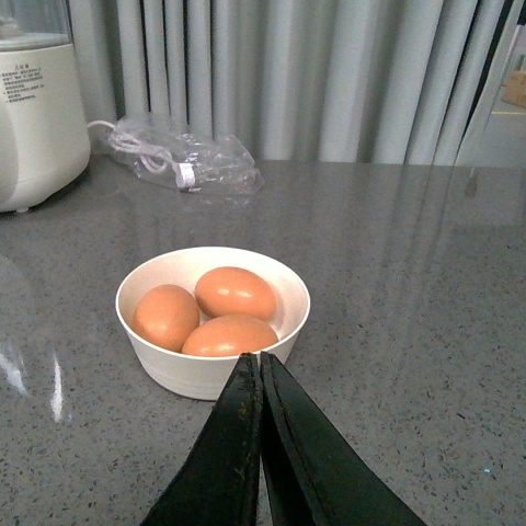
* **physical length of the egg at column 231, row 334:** 0.05 m
